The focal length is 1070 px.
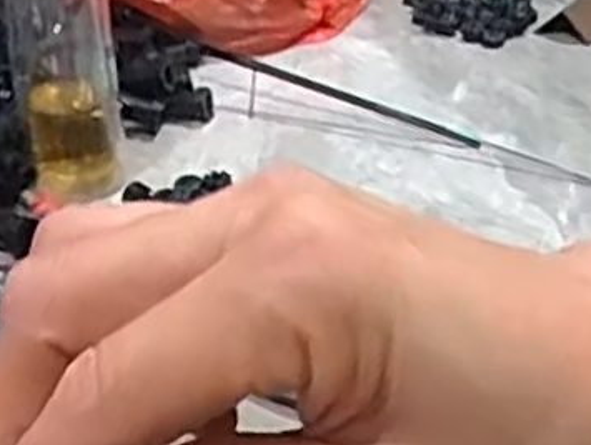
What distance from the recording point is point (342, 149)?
75.6 cm

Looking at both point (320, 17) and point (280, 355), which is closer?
point (280, 355)

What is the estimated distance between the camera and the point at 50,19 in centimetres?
68.3

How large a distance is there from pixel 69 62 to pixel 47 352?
1.737 feet

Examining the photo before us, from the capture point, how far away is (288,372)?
0.577ft

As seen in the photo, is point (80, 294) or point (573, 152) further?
point (573, 152)

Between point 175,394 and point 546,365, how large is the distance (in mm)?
65

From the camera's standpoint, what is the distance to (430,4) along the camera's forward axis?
0.91m

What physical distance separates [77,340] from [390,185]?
0.54 m

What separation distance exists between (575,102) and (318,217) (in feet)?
2.17

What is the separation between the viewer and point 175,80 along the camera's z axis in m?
0.80

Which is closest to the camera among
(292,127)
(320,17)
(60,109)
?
(60,109)

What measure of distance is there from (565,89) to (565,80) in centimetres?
1.2

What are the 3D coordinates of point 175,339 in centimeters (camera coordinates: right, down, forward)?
(-1.9, 1.9, 17.6)

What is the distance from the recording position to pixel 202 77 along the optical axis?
835 millimetres

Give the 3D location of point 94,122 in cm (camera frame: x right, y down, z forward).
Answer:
(-13.2, -6.6, 71.1)

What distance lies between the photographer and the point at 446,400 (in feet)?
0.60

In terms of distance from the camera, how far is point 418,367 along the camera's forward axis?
18.0 centimetres

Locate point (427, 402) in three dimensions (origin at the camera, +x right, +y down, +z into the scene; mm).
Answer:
(22, 30, 182)

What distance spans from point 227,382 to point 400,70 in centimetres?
69.2

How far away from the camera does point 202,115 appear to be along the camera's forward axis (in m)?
0.78

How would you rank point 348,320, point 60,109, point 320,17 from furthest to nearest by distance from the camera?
point 320,17 > point 60,109 > point 348,320

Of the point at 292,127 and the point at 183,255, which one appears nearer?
the point at 183,255
